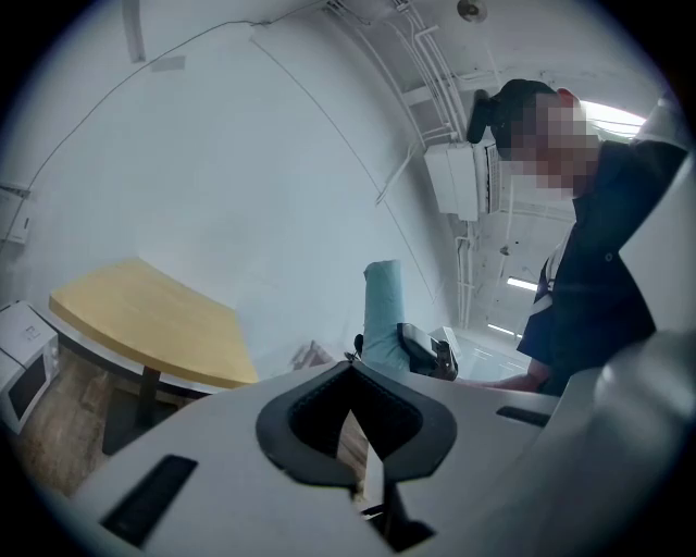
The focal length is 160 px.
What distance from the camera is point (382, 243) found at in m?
1.578

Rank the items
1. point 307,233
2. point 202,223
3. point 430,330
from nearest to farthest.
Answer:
point 202,223, point 307,233, point 430,330

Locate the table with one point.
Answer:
[150, 323]

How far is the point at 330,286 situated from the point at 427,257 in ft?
5.958

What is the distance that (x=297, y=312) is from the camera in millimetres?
1132

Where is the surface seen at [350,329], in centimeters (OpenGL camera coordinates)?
(1.3, -49.8, -156.4)

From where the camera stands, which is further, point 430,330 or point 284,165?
point 430,330

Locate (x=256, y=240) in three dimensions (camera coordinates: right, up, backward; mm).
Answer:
(-529, 212, -847)

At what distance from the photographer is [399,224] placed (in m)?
1.704

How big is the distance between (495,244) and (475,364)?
14.819 feet

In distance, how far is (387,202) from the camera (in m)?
1.495

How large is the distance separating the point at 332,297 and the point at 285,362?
0.639 metres

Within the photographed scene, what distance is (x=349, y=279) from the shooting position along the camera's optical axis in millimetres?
1397

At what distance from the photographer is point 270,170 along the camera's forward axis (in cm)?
78.7

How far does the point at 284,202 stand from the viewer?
897mm

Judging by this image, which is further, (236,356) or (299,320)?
(299,320)

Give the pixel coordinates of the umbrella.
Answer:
(381, 312)

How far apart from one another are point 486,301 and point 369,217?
18.607 ft

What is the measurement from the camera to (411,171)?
1.654m
